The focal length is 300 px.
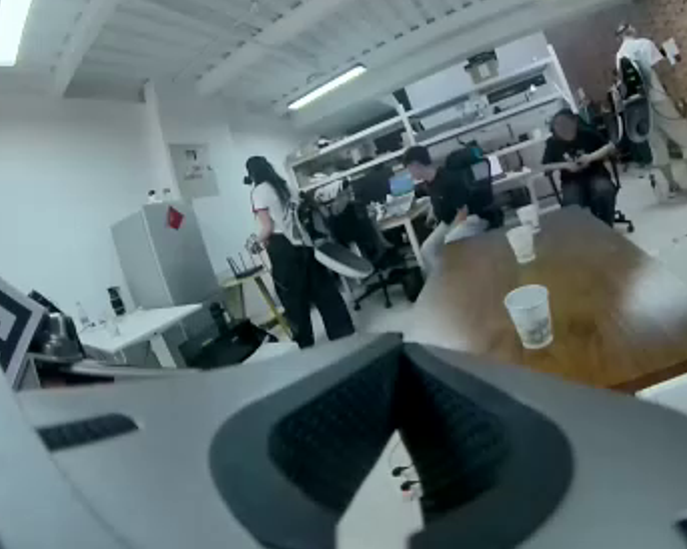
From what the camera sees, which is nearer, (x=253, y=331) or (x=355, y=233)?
(x=253, y=331)

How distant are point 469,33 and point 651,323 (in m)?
4.207

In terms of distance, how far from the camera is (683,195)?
1725mm

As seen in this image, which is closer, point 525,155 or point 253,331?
point 253,331

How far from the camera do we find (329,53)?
3.064m

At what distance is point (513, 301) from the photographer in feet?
1.554

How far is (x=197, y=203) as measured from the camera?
9.519ft

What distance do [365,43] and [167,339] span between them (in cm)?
377.9

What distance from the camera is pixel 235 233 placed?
3.277 m

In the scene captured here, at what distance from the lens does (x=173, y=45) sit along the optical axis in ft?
6.965

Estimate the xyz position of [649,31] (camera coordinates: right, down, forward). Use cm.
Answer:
(408.7, -295.4, 181.6)

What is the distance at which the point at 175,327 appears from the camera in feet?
7.553

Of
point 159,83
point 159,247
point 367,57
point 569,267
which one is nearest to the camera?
point 569,267

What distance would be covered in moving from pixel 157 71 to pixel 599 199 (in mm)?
4274

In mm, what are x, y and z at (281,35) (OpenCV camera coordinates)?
(-668, -2090, 2176)

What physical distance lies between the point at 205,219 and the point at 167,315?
4.599ft

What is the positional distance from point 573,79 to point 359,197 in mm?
5890

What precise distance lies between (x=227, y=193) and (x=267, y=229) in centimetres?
137.0

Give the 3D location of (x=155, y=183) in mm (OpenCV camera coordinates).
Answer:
(-1861, -766, 2706)

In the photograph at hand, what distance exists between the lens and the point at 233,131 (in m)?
3.466

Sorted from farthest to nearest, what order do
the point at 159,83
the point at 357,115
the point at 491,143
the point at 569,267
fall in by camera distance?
the point at 357,115
the point at 491,143
the point at 159,83
the point at 569,267

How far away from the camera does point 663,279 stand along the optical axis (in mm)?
381

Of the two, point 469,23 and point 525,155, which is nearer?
point 469,23
